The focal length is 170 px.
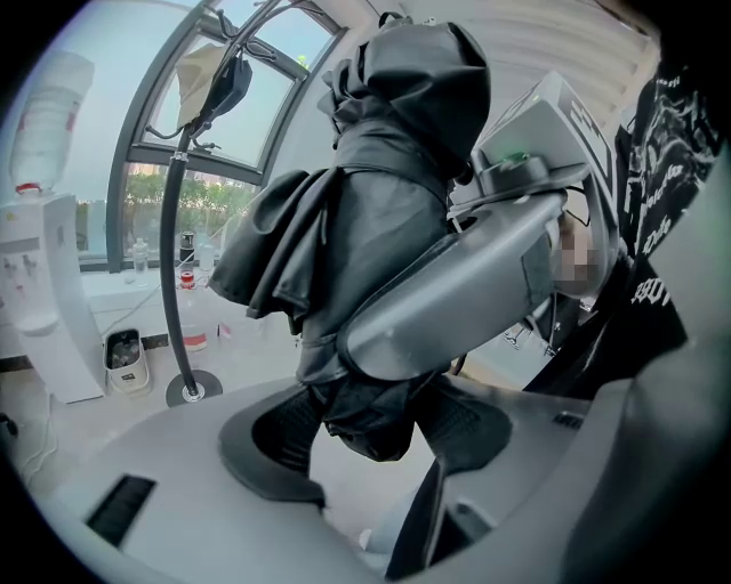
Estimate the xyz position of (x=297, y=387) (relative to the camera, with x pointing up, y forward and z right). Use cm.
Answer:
(-5.2, 8.3, -3.8)

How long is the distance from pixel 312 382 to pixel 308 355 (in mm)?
16

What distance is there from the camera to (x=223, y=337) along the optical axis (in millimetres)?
758

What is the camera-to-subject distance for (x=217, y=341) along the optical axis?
28.83 inches

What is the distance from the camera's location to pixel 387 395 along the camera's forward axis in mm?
83

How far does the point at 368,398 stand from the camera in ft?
0.272

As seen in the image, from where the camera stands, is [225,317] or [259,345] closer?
[225,317]

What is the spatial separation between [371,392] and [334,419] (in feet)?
0.103

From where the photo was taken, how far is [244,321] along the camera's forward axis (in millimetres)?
848

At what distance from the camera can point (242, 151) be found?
0.757m

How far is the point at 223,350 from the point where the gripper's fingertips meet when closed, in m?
1.090

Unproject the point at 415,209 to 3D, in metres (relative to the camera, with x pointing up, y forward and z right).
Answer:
(0.033, 0.063, 0.019)

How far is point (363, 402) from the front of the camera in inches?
3.26

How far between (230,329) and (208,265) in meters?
0.439

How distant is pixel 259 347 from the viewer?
36.78 inches

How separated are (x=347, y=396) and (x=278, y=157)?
4.412 ft

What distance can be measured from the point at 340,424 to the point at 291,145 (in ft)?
4.191

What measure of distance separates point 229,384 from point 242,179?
3.943 feet

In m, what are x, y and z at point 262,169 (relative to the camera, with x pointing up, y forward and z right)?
(0.811, 0.890, -0.689)

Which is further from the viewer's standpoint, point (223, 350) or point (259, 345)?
point (259, 345)

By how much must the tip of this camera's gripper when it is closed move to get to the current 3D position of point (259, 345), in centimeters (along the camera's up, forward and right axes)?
(-27.7, 83.4, -67.0)

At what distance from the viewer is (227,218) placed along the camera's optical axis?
93.3cm
